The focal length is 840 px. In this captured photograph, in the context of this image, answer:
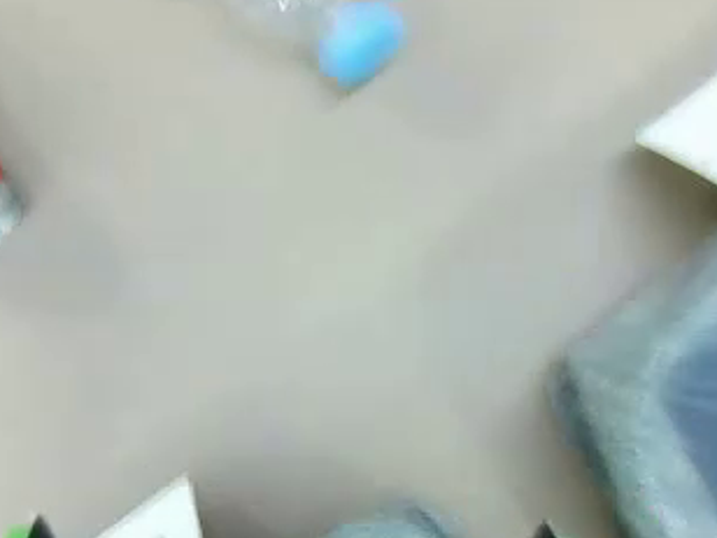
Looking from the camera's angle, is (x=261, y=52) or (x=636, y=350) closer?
(x=636, y=350)

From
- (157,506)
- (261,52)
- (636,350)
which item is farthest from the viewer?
(261,52)

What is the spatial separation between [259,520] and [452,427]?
0.290 ft

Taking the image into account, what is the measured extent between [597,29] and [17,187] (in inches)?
10.59

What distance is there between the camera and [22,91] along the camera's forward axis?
36.2 cm

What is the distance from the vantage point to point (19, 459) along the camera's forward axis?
1.114 feet

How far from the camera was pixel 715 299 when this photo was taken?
0.246m

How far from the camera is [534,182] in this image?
353 millimetres

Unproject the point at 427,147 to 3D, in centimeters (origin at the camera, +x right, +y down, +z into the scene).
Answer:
(3.0, -5.1, 35.5)

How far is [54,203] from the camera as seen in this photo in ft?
1.164

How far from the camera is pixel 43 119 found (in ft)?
1.181

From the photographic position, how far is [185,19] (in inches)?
14.38

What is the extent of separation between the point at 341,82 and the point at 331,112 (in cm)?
2.2

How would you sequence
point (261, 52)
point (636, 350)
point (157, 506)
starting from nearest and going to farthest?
point (636, 350) → point (157, 506) → point (261, 52)

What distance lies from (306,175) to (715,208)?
0.180m

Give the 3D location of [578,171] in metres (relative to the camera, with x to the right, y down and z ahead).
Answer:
(0.095, -0.042, 0.354)

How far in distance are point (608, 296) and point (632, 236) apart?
0.028m

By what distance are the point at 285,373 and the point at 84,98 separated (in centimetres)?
15.2

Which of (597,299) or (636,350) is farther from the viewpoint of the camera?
(597,299)

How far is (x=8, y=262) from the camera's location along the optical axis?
1.154 feet

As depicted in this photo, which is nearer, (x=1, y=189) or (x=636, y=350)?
(x=636, y=350)

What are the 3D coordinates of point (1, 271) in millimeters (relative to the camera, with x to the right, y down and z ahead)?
(-157, -1, 351)

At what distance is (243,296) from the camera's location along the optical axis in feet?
1.142
